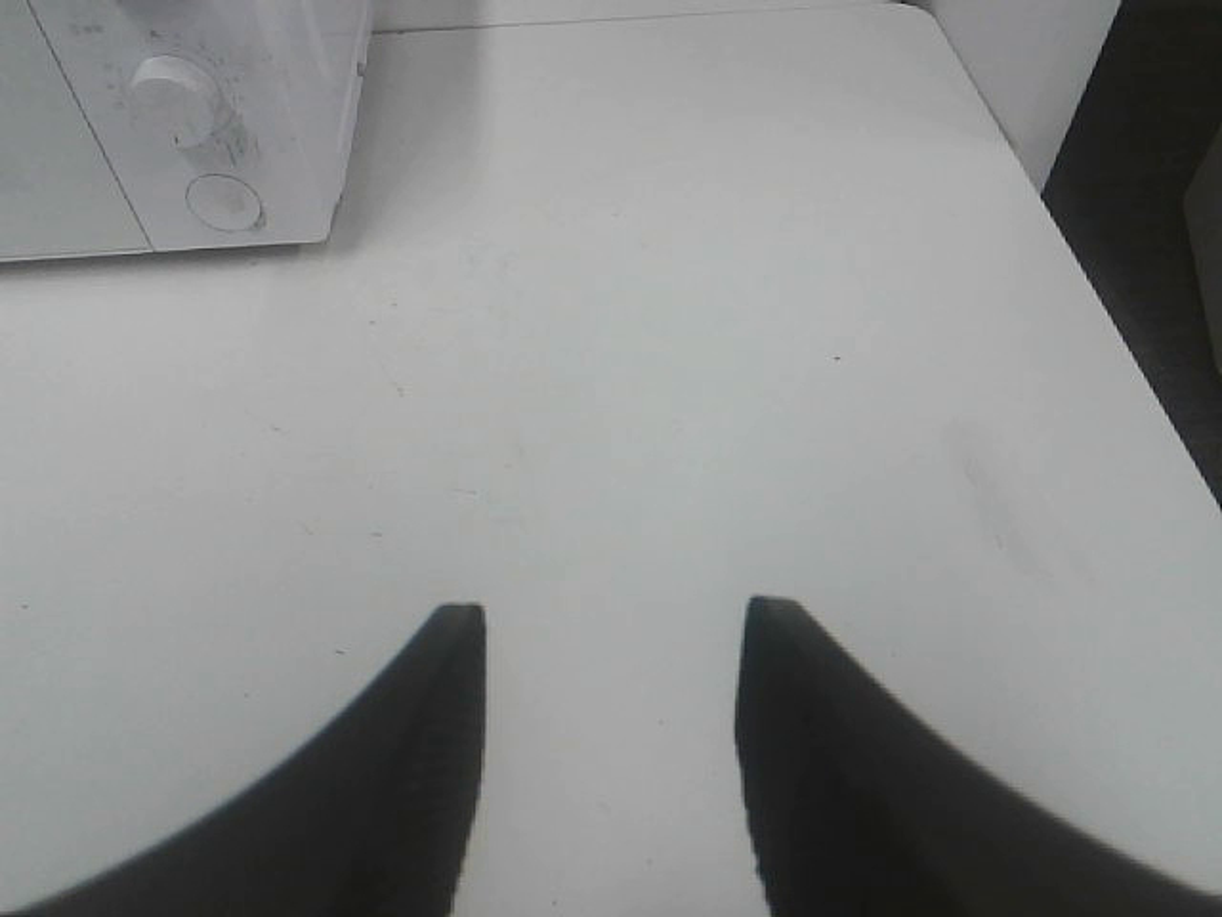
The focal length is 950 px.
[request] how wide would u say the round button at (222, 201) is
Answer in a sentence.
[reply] Edge to edge, the round button at (222, 201) spans 3.5 centimetres.
